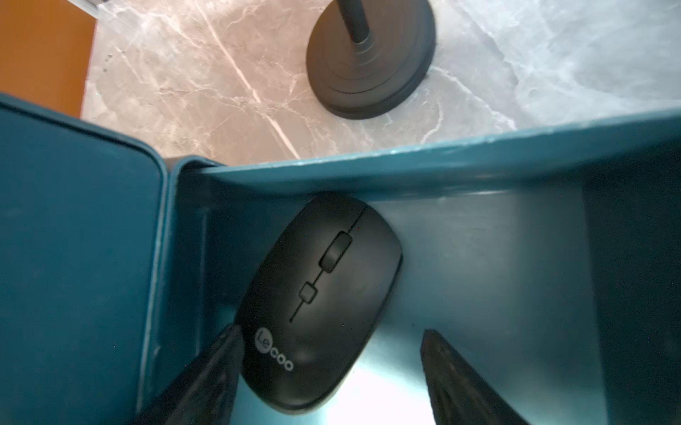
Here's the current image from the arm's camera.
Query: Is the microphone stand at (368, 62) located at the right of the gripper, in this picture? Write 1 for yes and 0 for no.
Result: 1
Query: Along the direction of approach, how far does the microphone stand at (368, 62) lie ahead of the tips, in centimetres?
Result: In the gripper's forward direction, the gap from the tips to the microphone stand at (368, 62) measures 16.4 centimetres.
